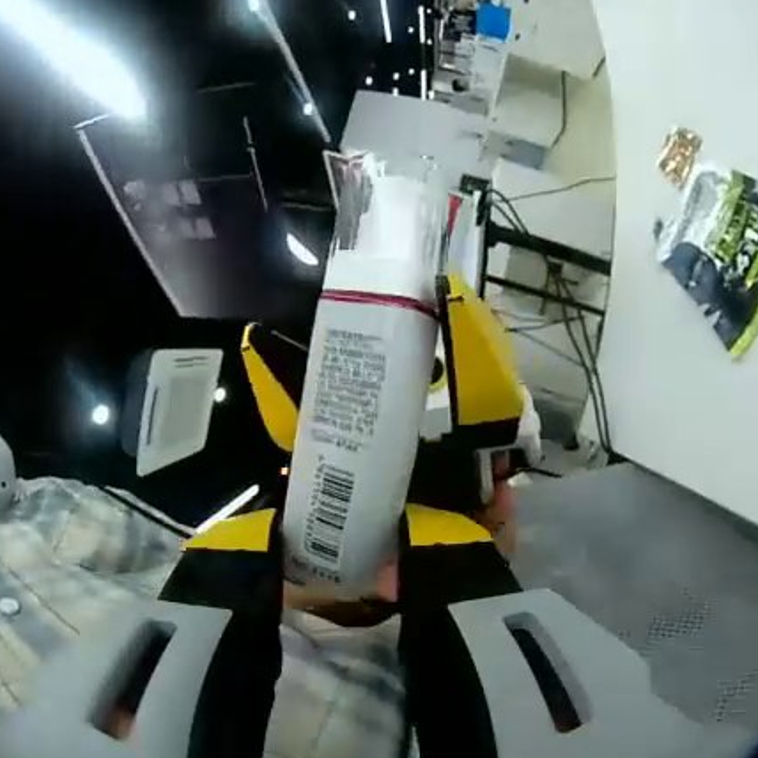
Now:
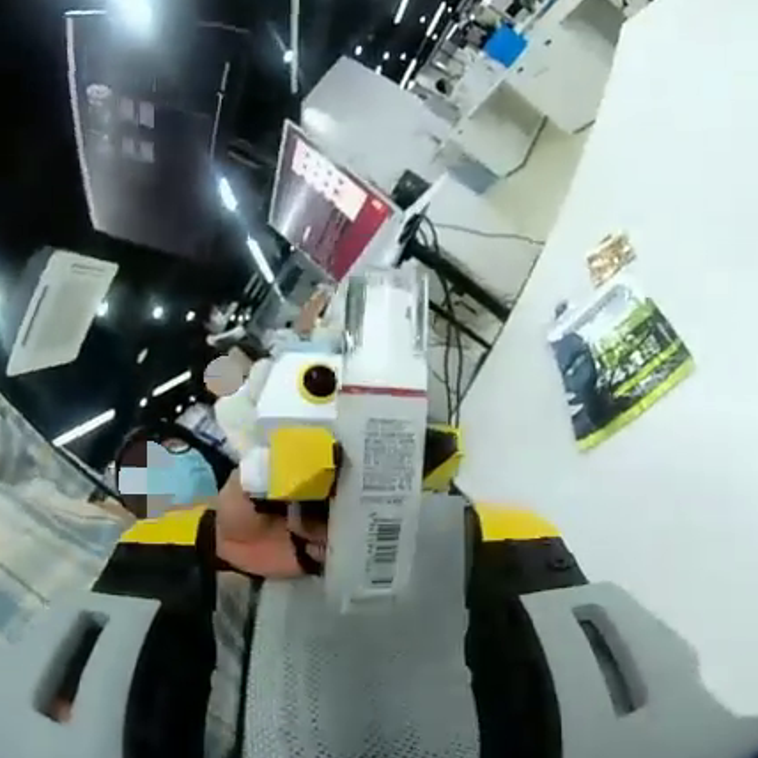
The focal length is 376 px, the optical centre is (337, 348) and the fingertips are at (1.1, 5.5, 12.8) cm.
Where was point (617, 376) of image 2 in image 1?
[741, 264]
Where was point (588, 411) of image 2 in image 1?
[727, 315]
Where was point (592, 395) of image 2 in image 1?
[725, 296]
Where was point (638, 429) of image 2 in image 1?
out of view
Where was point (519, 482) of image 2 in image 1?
[682, 423]
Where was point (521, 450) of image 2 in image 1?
[675, 389]
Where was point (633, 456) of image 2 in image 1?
out of view
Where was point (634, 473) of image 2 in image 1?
out of view
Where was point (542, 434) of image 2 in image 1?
[690, 360]
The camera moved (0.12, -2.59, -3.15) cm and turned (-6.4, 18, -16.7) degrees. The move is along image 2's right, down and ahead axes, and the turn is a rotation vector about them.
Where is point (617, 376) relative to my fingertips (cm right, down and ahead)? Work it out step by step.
Match in image 1: (741, 264)
Lens distortion: too large to triangulate
Depth ≈ 24.6 cm
Right of the camera ≈ 23.0 cm
Down from the camera ≈ 2.3 cm
From the fingertips = (right, down, depth) - fingertips = (23.0, 2.3, 24.6) - (1.1, 5.5, 12.8) = (21.9, -3.2, 11.8) cm
Between the fingers? no
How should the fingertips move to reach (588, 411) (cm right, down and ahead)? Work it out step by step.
Match in image 1: (727, 315)
Lens distortion: too large to triangulate
Depth ≈ 25.8 cm
Right of the camera ≈ 20.8 cm
Down from the camera ≈ 5.3 cm
From the fingertips = (right, down, depth) - fingertips = (20.8, 5.3, 25.8) - (1.1, 5.5, 12.8) = (19.7, -0.2, 13.0) cm
Between the fingers? no
